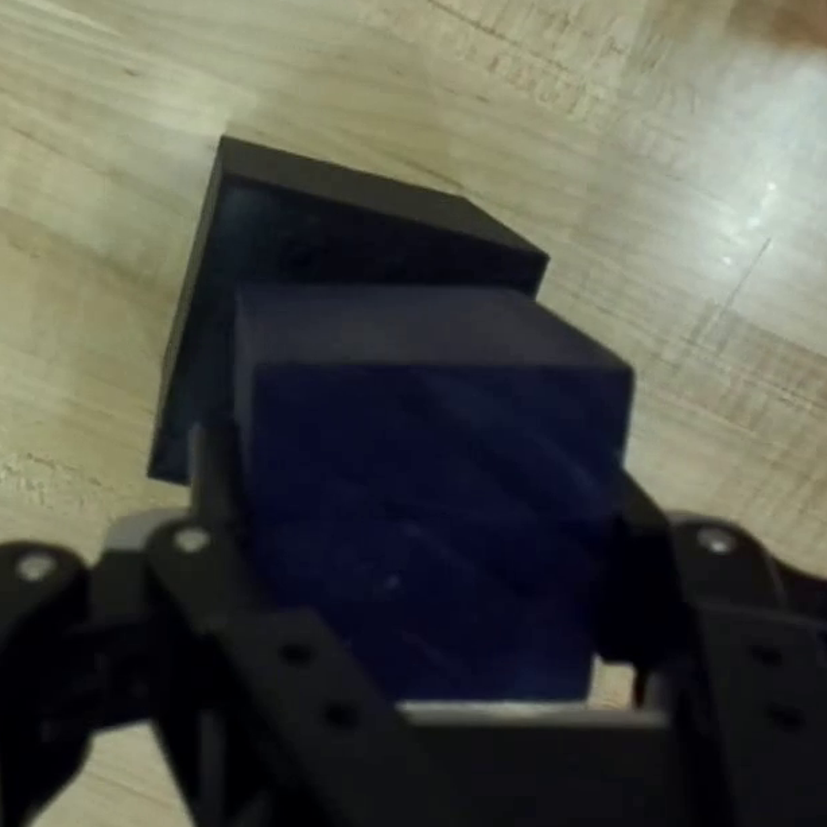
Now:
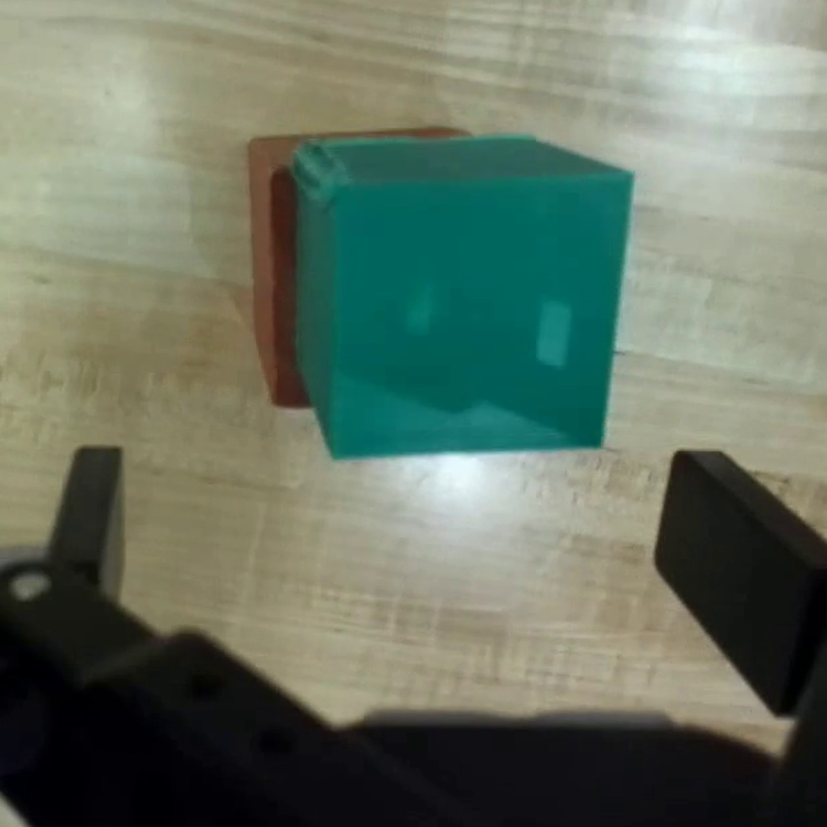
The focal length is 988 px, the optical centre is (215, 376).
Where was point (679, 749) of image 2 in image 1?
on the gripper
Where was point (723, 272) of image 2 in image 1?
out of view
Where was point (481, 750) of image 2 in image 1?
on the gripper
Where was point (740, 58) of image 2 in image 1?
out of view
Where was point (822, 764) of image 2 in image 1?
on the gripper
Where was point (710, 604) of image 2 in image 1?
on the gripper
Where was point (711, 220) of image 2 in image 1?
out of view
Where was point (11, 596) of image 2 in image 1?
on the gripper
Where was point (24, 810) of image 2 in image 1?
on the gripper
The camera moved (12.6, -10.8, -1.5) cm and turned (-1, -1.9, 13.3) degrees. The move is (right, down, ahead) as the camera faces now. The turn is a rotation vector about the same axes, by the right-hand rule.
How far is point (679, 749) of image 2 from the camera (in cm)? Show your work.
Same point in image 1: it moves with the camera, so can't triangulate
Estimated depth ≈ 9.1 cm
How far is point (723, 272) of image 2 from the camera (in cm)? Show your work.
Same point in image 1: out of view, so can't triangulate
Estimated depth ≈ 24.7 cm
